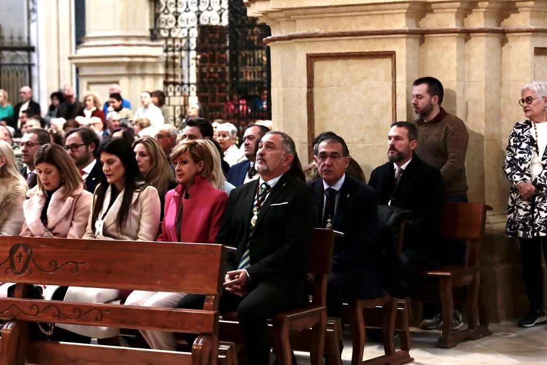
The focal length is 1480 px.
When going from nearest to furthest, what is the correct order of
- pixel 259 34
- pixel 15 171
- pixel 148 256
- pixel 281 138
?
pixel 148 256, pixel 281 138, pixel 15 171, pixel 259 34

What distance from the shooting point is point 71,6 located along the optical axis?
27779 mm

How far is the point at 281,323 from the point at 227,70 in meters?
16.9

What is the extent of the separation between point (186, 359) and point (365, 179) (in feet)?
12.9

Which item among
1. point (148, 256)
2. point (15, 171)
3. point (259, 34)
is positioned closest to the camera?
point (148, 256)

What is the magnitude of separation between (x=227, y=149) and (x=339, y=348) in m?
4.83

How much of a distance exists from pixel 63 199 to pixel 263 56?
1491 cm

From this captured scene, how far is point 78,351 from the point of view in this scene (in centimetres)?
743

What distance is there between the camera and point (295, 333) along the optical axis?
8756 mm

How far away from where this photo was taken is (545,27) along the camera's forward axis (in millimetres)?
11143

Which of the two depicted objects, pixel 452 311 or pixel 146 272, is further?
pixel 452 311

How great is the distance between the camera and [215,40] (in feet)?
80.9

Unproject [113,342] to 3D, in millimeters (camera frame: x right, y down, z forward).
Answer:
(-980, 982, 9076)

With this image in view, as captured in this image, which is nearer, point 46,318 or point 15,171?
point 46,318

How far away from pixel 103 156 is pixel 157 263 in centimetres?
233

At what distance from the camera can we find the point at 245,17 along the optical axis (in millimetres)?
23238

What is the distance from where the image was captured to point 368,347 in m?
10.2

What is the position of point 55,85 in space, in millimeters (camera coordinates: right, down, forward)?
(-4134, -1847, 28127)

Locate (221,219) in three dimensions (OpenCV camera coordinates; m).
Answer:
(-0.31, 0.23, 8.94)

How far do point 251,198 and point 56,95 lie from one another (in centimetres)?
1460

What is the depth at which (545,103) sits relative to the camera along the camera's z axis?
34.6 ft

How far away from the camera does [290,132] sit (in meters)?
11.5

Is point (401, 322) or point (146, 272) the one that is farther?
point (401, 322)
